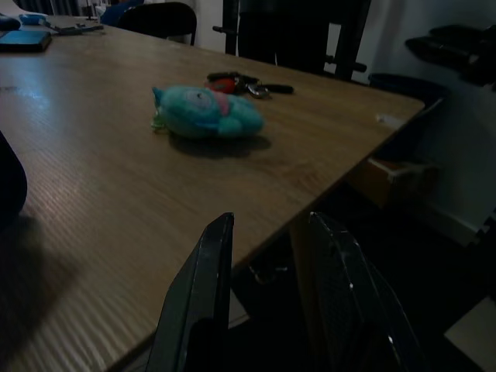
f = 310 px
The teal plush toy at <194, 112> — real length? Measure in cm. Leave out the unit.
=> 9.8
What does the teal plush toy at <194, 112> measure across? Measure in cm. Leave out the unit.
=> 4.7
